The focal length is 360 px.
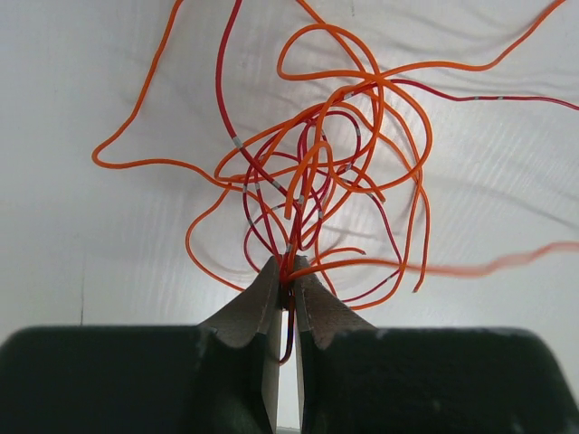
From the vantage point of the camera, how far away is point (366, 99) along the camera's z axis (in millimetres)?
153

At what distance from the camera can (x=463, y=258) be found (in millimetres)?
199

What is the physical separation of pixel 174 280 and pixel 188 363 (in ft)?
0.565

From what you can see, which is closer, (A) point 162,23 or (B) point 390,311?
(A) point 162,23

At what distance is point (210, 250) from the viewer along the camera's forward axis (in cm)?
19.0

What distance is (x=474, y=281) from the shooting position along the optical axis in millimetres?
207

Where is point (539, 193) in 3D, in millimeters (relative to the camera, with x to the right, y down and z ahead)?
(138, -20, 181)

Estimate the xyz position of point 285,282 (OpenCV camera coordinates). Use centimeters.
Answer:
(0.2, 1.8, 12.2)

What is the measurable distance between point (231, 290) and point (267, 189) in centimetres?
6.8

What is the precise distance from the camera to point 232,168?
0.168 m

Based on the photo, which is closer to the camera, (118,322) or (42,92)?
(42,92)

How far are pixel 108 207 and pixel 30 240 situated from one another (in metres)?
0.047

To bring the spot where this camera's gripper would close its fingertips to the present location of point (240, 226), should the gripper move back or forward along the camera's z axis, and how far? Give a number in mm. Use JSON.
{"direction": "forward", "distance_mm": 33}

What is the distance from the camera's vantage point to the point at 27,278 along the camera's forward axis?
0.640 feet

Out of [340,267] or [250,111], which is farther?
[340,267]

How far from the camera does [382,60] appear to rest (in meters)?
0.148

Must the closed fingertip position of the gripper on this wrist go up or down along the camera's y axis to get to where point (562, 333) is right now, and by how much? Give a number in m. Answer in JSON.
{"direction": "down", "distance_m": 0.051}

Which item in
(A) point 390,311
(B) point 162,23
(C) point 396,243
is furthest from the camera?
(A) point 390,311

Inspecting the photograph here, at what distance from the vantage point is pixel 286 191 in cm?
16.5

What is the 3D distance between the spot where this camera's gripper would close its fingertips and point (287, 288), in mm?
29

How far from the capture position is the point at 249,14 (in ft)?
0.456

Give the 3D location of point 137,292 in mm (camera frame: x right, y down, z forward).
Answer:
(-80, 35, 202)

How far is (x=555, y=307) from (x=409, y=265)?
0.357 ft

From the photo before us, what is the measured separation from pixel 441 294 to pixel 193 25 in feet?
0.632

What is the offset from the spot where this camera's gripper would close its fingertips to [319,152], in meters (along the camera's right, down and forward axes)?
(0.020, -0.053, 0.013)

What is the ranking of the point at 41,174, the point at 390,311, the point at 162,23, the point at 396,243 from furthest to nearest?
the point at 390,311 > the point at 396,243 > the point at 41,174 > the point at 162,23

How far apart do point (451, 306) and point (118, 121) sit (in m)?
0.210
